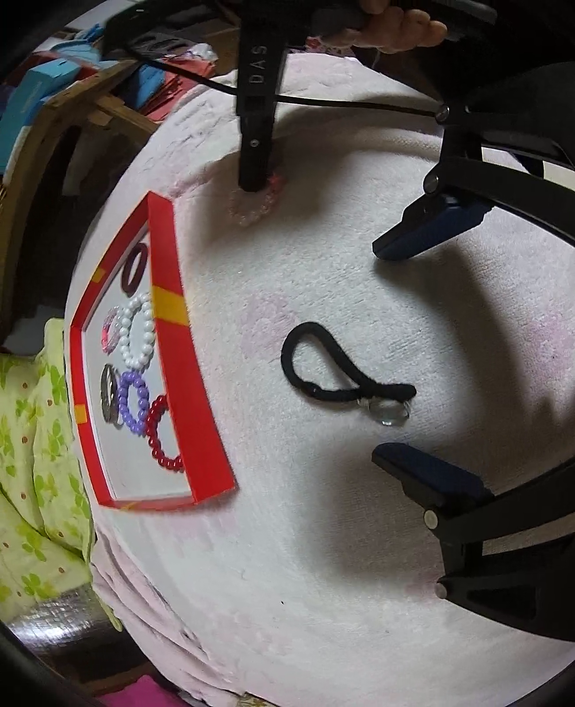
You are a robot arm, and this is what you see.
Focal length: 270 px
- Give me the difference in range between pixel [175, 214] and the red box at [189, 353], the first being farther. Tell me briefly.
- 4.3cm more distance.
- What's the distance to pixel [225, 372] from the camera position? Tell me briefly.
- 15.9cm, roughly.
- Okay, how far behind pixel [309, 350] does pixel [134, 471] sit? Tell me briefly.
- Estimated 8.0cm.
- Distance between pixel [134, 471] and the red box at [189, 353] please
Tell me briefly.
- It comes to 15.7cm.
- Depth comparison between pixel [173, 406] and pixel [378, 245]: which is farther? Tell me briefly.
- That's pixel [173, 406].
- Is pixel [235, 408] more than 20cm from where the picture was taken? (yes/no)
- No.
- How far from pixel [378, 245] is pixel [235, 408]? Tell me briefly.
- Approximately 11.7cm.
